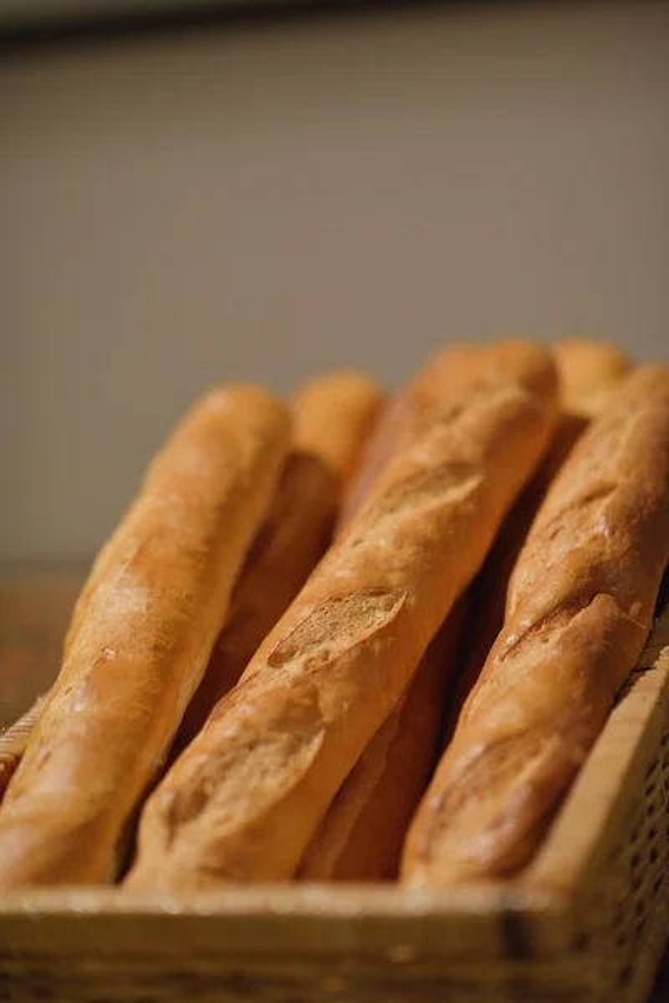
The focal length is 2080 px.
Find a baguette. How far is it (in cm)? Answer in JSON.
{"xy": [347, 644], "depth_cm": 96.5}
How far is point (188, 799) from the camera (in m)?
0.89
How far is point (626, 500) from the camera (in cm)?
103.9
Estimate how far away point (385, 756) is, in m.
0.97
